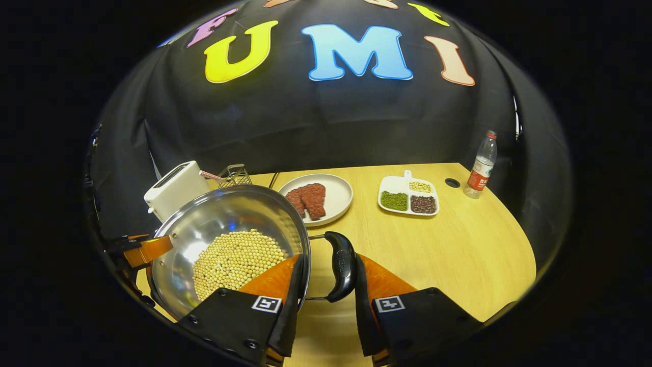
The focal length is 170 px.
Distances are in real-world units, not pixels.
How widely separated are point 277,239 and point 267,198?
67mm

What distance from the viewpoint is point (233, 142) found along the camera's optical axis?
56.6 cm

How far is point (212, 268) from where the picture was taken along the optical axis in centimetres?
16.7

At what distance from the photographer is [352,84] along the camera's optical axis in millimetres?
431

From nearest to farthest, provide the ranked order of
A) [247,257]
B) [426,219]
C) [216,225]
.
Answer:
[247,257]
[216,225]
[426,219]

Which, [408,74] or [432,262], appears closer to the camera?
[432,262]

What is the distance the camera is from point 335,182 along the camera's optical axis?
488 mm

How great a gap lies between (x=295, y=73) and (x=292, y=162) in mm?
380

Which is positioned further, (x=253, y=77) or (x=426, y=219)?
(x=253, y=77)

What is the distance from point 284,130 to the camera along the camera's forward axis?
0.541 m

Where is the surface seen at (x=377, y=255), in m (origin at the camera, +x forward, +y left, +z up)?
(0.281, -0.098, -0.150)

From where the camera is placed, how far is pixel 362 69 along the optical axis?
393 millimetres

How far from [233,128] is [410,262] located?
0.733m

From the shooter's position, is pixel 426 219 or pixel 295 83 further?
pixel 295 83

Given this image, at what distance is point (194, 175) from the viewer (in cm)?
38.2

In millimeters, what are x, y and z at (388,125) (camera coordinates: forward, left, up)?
(507, -216, 245)

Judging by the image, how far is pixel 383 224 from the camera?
0.347m

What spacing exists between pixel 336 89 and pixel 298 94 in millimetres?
128

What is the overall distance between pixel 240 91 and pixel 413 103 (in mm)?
620

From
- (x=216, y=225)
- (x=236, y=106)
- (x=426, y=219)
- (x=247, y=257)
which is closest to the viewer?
(x=247, y=257)

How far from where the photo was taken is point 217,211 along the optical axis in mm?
232

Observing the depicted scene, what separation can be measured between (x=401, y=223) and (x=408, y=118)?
413 mm

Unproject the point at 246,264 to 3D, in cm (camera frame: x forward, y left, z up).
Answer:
(18.0, 11.0, -11.8)
